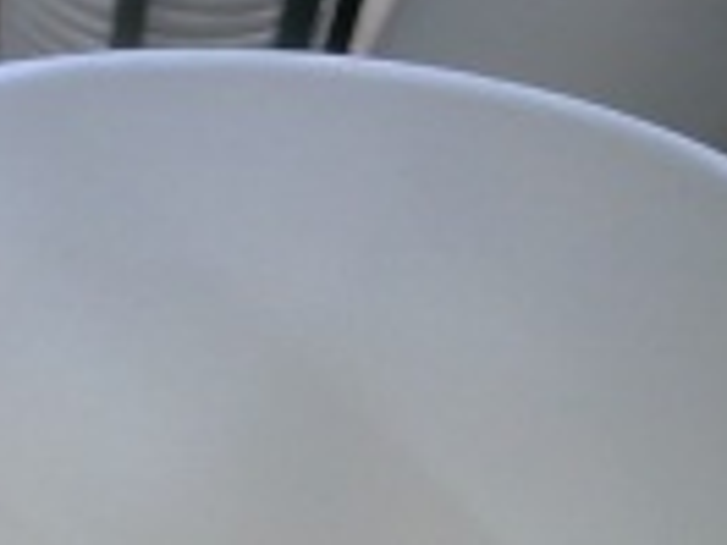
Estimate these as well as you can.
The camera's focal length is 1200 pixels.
Query: How far away from the viewer does the surface at 520,410 sit?
A) 5.4 centimetres
B) 9.5 centimetres
C) 1.7 centimetres
D) 3.0 centimetres
Result: B
Query: How far away from the viewer does the surface at 13,388 sit?
A) 9.3 centimetres
B) 4.3 centimetres
C) 20.1 centimetres
Result: A
Query: How far away from the viewer does the surface at 487,531 sit?
A) 9.5 centimetres
B) 4.7 centimetres
Result: A
Query: How far away from the viewer does the surface at 619,178 sit?
A) 9.3 centimetres
B) 4.6 centimetres
C) 38.1 centimetres
D) 18.8 centimetres
Result: A
Query: How far away from the viewer does the surface at 96,195 sit?
A) 9.2 centimetres
B) 4.2 centimetres
C) 1.9 centimetres
Result: A
Query: How far away from the viewer does the surface at 129,305 sit?
A) 2.9 centimetres
B) 17.2 centimetres
C) 9.5 centimetres
D) 5.2 centimetres
Result: C
Query: What's the distance from my viewpoint to the surface at 96,19?
A) 106.9 centimetres
B) 23.3 centimetres
C) 49.9 centimetres
Result: B
